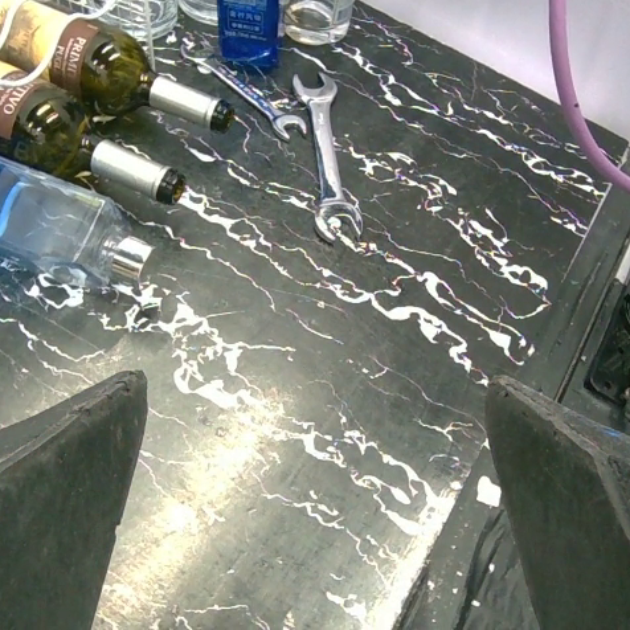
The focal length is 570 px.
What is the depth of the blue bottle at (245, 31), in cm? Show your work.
True size ≈ 6.1 cm
Edge pixels: (220, 31), (281, 31)
Size in the image = 281 - 220 = 61 px
Depth = focal length × true size / size in the image = 570 × 6.1 / 61 = 57.0 cm
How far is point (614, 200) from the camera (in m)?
0.603
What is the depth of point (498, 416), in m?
0.140
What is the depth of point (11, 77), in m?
0.425
